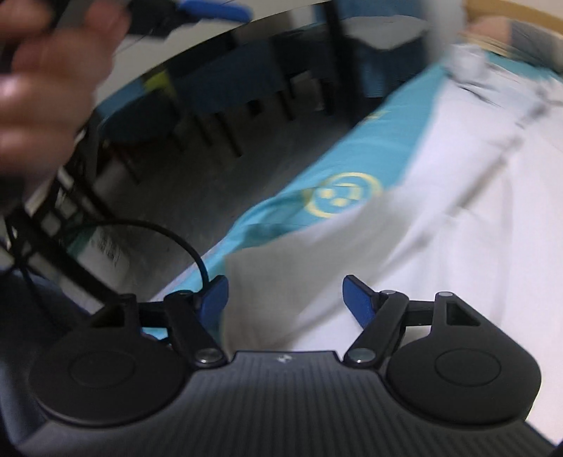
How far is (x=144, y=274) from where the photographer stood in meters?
0.877

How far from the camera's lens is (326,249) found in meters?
0.214

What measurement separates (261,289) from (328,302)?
5.6 centimetres

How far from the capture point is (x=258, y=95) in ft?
3.436

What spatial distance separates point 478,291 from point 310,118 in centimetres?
120.4

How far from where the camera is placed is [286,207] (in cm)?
28.4

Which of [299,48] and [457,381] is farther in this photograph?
[299,48]

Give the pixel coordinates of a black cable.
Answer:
(172,234)

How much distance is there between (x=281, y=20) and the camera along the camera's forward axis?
1143mm

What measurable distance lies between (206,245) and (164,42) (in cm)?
65.9

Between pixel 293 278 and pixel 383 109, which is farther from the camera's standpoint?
pixel 383 109

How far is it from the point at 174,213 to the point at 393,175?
100.0 centimetres

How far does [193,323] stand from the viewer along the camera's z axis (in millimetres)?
71

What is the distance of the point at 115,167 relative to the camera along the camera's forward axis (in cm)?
173.8

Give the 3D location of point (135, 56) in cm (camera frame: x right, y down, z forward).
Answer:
(-30.3, -32.7, 38.7)

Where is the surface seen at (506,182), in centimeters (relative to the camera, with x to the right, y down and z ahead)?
(21.9, -3.5, 18.9)

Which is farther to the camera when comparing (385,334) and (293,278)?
(293,278)

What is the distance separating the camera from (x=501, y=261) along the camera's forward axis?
15.6 cm
